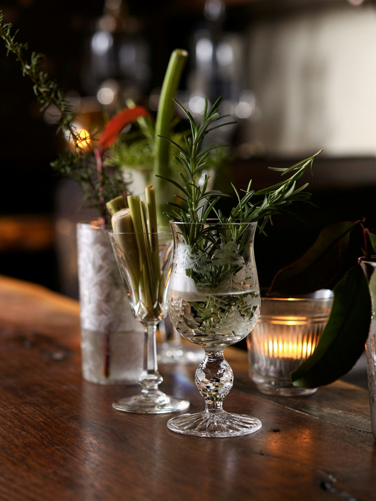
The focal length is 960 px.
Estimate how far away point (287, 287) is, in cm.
69.9
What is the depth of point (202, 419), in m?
0.68
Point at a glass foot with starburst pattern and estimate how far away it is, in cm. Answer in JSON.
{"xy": [214, 424], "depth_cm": 67.1}
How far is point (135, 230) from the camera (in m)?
0.71
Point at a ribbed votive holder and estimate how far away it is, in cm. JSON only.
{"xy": [285, 340], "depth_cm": 75.7}
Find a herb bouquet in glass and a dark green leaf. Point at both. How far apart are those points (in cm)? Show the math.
Herb bouquet in glass: at (217, 277), depth: about 64.1 cm
Dark green leaf: at (339, 333), depth: about 64.3 cm
Gap across the image: about 9.0 cm
Depth gap = 64.3 - 64.1 = 0.2 cm
Distance = sqrt(gap across the image^2 + depth gap^2) = sqrt(9.0^2 + 0.2^2) = 9.0 cm
